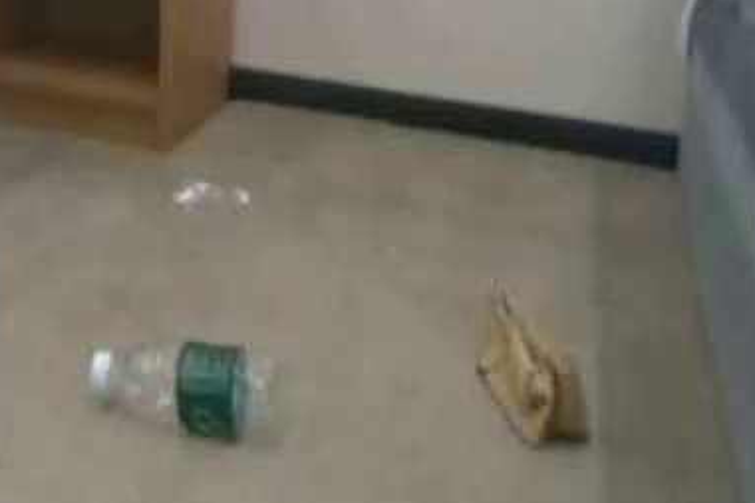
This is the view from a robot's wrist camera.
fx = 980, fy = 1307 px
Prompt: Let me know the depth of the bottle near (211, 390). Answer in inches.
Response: about 35.0 in

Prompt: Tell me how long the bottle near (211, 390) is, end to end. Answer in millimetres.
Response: about 171 mm

